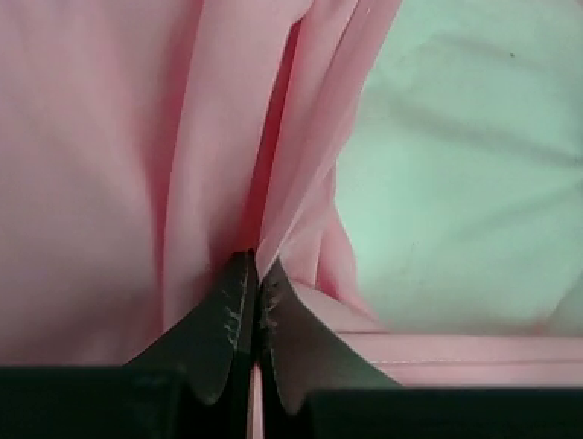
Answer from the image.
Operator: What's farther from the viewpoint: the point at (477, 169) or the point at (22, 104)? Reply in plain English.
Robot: The point at (477, 169), I'd say.
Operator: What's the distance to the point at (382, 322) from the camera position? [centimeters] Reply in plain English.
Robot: Looks like 19.9cm.
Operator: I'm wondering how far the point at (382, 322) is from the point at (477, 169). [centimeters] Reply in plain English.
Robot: I get 6.4cm.
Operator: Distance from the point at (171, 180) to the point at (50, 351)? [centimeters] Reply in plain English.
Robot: About 5.2cm, straight-line.
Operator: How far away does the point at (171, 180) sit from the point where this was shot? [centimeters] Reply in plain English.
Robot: Close to 15.0cm.
